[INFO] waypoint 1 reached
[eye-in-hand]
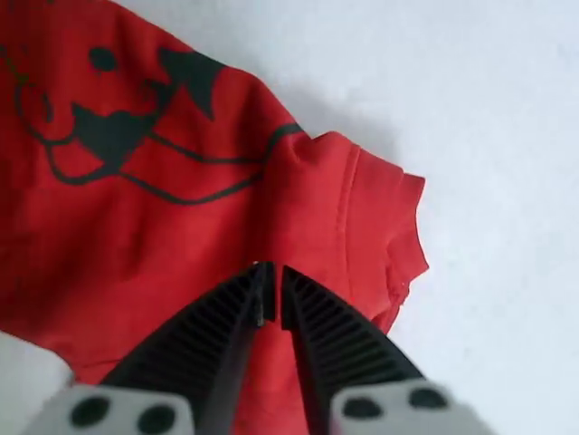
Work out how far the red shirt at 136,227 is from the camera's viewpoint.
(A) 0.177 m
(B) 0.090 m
(A)

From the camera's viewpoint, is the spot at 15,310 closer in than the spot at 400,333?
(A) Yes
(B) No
(A)

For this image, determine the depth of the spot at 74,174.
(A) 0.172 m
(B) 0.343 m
(A)

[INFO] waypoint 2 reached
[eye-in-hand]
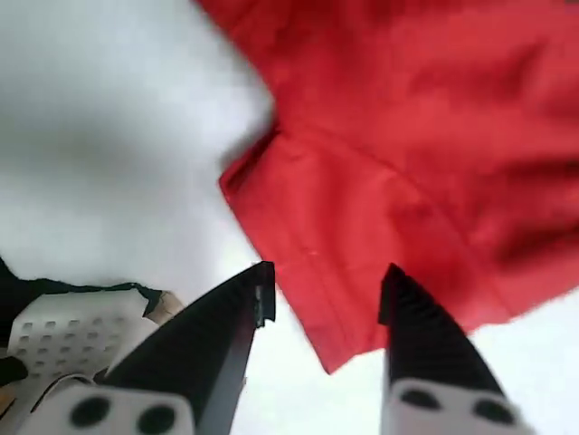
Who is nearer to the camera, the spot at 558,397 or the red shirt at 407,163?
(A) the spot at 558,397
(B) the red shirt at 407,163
(B)

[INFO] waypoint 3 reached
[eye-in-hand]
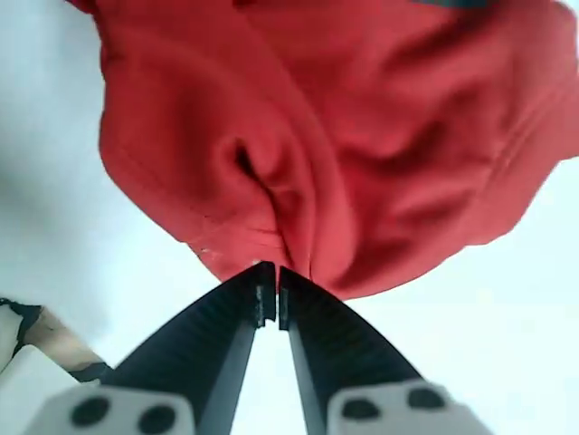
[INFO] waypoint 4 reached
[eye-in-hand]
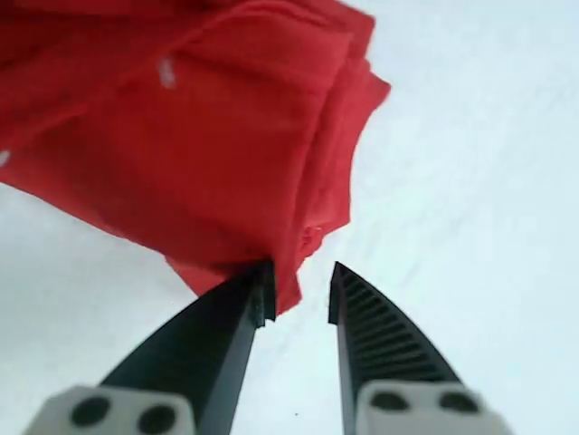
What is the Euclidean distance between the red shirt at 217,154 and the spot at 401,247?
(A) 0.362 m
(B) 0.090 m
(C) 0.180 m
(B)

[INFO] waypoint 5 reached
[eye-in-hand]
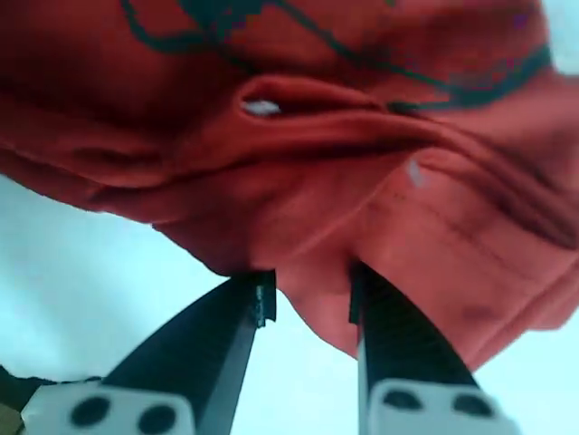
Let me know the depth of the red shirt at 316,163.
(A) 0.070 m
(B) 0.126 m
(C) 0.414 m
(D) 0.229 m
(B)

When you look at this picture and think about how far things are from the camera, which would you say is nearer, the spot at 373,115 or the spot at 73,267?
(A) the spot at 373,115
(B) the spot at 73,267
(A)

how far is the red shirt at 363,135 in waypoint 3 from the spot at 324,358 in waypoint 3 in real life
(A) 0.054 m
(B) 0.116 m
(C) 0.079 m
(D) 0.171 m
(C)

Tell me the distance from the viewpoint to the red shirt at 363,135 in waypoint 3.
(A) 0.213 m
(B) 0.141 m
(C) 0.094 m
(B)

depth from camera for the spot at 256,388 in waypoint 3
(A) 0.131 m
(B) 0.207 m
(B)

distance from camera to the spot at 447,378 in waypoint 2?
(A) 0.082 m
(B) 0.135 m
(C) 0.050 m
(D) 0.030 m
(A)

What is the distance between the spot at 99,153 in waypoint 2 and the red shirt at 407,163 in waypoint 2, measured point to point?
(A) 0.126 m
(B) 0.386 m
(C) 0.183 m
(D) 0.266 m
(A)

